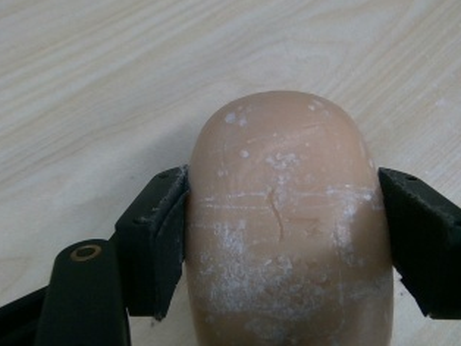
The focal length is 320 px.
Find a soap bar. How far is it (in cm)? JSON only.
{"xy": [288, 261], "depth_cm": 7.3}
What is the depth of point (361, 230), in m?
0.078
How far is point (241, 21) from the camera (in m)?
0.170
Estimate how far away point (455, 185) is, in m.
0.161
